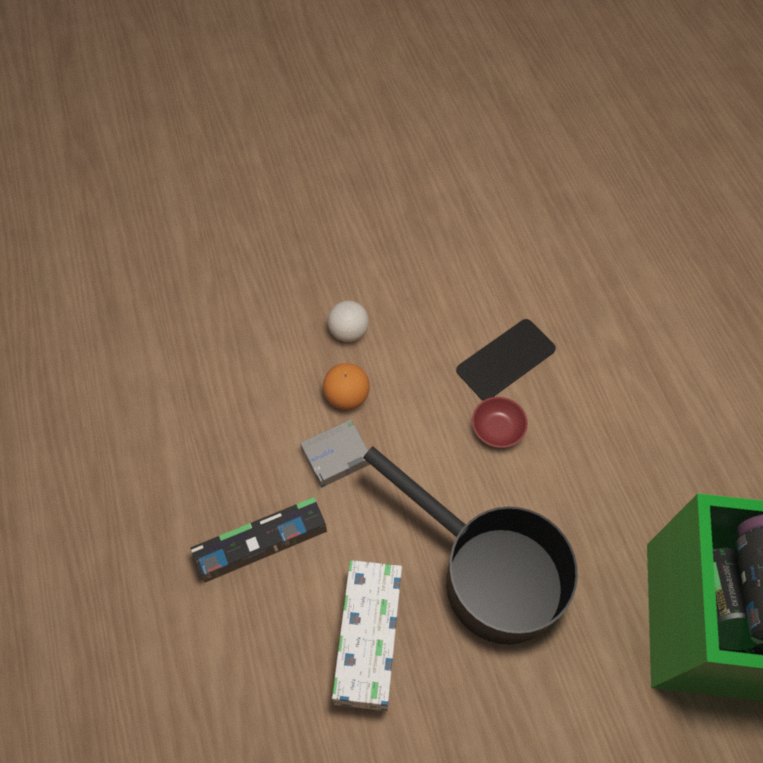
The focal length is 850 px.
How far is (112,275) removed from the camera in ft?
4.746

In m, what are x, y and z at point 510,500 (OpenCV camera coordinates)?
(0.192, 0.177, 1.265)

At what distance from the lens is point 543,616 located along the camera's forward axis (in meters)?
1.184

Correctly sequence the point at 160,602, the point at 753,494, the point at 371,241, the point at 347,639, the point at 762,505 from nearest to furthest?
1. the point at 762,505
2. the point at 347,639
3. the point at 160,602
4. the point at 753,494
5. the point at 371,241

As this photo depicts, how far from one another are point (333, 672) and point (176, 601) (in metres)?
0.243

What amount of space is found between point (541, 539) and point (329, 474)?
0.320 m

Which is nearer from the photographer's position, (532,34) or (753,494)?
(753,494)

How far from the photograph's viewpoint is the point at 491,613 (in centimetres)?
118.5

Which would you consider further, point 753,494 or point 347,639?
point 753,494

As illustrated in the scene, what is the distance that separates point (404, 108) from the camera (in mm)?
1625

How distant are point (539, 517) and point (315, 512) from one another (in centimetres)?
31.7

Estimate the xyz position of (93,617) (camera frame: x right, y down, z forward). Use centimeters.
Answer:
(-40.3, 33.1, 118.4)

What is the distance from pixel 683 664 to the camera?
1.026m

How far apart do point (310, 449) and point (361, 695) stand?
365mm

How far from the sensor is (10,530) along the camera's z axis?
4.071ft

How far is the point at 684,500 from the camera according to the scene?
1.266m

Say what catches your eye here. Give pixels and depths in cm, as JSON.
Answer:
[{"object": "phone", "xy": [505, 359], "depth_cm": 136.5}, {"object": "ball", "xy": [348, 321], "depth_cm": 133.5}]

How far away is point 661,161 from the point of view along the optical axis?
156.8 cm
